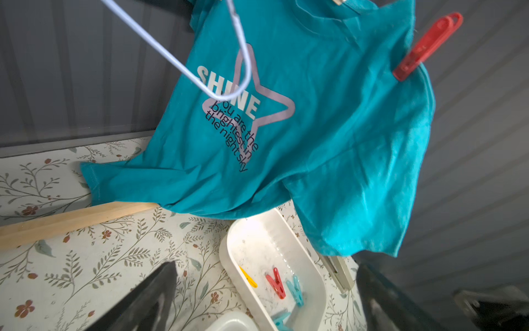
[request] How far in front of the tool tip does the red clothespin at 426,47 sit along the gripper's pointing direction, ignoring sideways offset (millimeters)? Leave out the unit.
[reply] 131
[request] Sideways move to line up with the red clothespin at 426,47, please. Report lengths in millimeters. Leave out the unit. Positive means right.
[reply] 145
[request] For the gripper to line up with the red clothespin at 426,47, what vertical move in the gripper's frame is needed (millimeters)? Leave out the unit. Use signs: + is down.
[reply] -101
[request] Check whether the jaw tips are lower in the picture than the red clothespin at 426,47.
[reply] yes
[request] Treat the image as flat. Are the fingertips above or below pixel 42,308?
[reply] above
